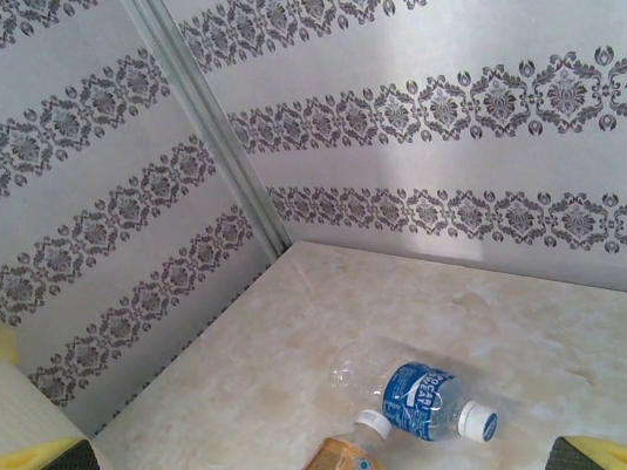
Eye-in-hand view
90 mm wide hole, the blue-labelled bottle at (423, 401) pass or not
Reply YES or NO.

YES

